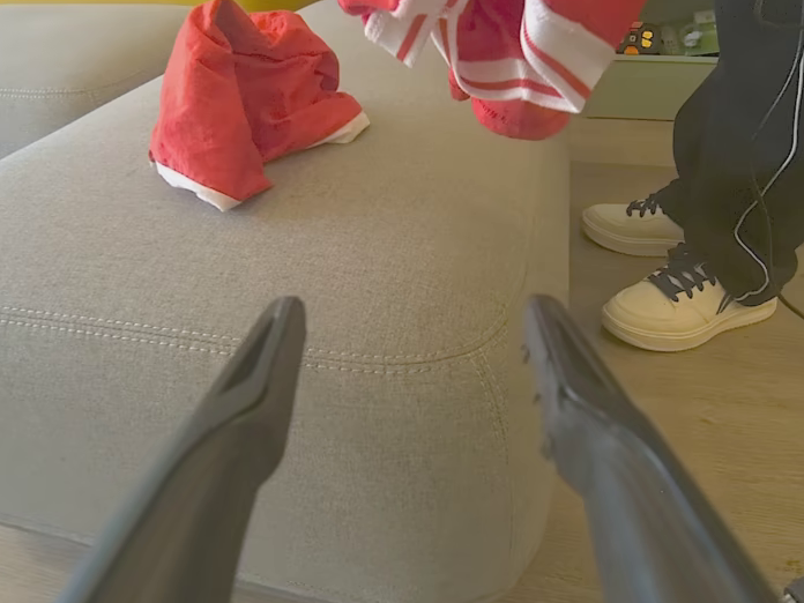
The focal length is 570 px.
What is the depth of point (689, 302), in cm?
79.7
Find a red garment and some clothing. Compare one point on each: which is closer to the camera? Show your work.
Red garment: pixel (257, 108), depth ≈ 43.8 cm
Clothing: pixel (781, 108), depth ≈ 61.4 cm
Compare the depths: 43.8 < 61.4
Closer: red garment
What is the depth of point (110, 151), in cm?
49.0
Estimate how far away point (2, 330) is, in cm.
36.5
